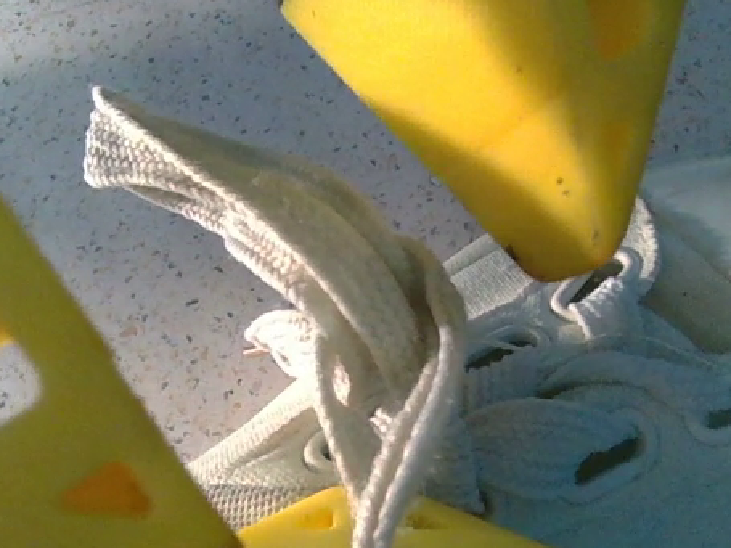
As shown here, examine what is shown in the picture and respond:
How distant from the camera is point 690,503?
115 mm

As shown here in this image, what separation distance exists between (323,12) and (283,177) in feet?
0.09

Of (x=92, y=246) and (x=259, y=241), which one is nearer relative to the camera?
(x=259, y=241)

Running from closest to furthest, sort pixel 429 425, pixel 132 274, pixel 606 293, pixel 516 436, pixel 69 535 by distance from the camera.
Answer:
pixel 69 535 → pixel 429 425 → pixel 516 436 → pixel 606 293 → pixel 132 274

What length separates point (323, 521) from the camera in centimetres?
8.1

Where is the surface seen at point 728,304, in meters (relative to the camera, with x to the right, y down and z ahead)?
(0.075, 0.006, 0.130)

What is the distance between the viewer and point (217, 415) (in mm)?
198

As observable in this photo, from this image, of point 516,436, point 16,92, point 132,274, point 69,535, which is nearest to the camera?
point 69,535

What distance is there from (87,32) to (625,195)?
268 millimetres

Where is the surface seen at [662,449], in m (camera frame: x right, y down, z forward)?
(0.055, 0.032, 0.115)

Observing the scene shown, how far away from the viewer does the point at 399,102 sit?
90mm

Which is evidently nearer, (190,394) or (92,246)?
(190,394)

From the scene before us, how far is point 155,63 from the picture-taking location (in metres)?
0.26

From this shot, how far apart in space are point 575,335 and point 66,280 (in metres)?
0.18

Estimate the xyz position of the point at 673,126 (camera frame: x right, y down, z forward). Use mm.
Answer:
(99, -47, 202)

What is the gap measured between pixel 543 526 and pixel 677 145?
0.468 feet

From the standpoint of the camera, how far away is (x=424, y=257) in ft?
0.28

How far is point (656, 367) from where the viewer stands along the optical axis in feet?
0.38

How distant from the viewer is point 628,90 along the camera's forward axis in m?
0.07

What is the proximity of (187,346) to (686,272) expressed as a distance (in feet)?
0.49

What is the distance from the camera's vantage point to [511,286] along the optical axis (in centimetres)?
14.6

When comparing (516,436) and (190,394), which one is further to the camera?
(190,394)
